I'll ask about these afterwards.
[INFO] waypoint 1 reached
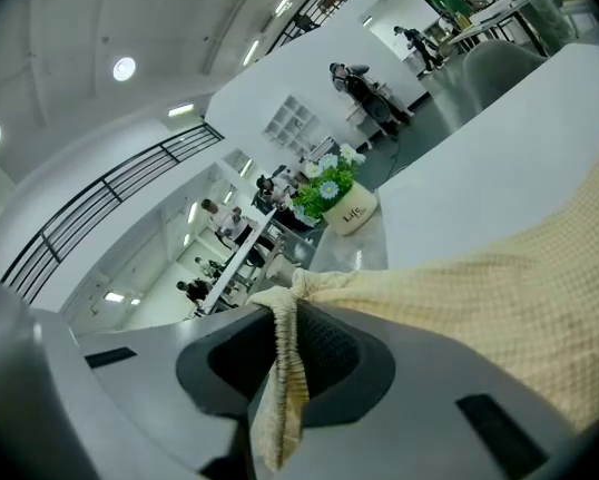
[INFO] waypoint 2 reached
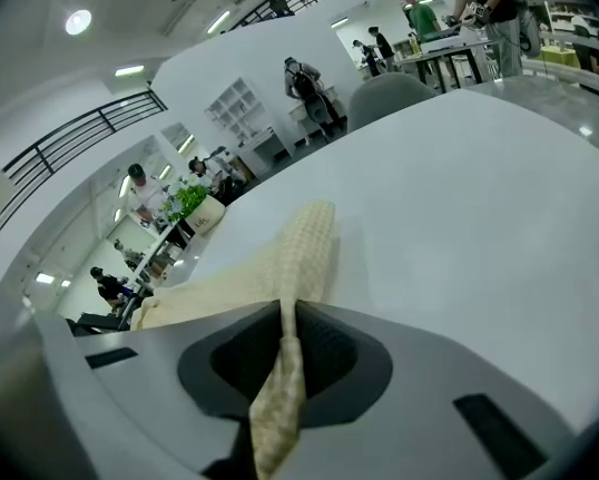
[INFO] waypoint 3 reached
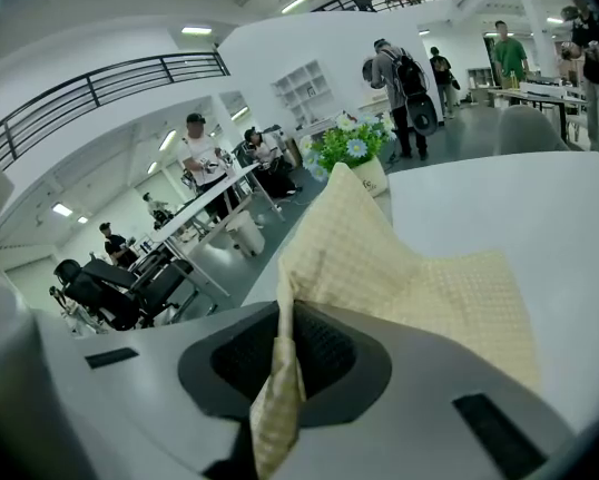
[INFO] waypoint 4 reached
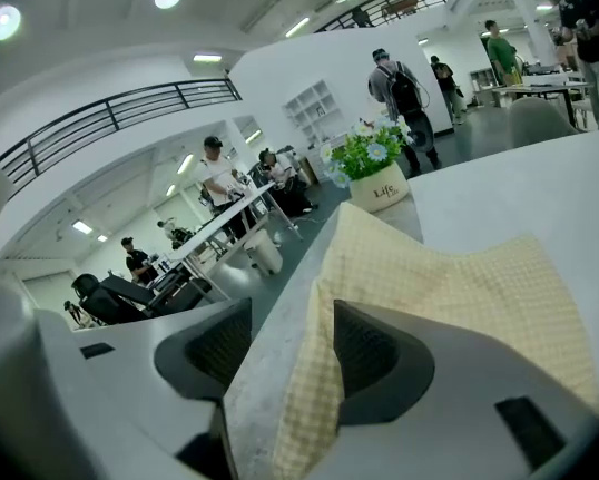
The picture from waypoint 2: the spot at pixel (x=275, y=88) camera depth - 2.44 metres
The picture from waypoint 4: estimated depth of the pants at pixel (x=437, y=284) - 0.16 metres
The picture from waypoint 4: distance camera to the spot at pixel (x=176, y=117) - 2.20 metres
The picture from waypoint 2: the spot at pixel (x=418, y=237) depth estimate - 0.13 metres
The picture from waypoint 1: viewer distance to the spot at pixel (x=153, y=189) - 2.41 metres
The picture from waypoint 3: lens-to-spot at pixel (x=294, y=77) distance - 2.43 metres
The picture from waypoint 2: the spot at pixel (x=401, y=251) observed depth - 0.13 metres
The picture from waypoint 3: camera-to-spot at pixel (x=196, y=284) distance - 1.22 metres
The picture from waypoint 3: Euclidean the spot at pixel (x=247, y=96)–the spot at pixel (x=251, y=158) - 2.24 metres
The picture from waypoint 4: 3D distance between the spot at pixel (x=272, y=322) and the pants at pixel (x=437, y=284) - 0.23 metres
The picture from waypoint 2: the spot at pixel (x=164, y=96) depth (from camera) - 2.47 metres
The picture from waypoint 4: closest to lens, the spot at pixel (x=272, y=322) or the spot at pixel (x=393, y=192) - the spot at pixel (x=272, y=322)
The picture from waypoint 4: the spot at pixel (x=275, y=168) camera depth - 2.49 metres
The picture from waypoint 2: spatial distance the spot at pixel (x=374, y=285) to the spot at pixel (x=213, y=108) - 4.32 metres
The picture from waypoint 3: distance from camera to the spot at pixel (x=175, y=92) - 1.92 metres
